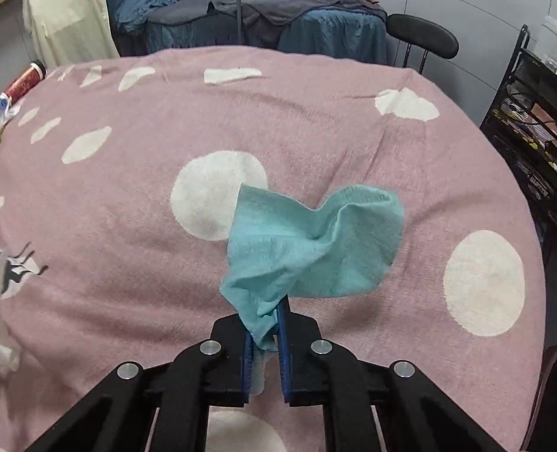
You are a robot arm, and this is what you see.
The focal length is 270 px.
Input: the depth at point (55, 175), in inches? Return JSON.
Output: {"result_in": 8.3}
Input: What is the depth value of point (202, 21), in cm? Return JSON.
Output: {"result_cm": 76.4}
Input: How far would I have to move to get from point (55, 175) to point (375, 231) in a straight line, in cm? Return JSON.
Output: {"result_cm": 30.6}
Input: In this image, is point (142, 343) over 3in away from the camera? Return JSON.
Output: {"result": true}
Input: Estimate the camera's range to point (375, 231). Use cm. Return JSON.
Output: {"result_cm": 10.5}
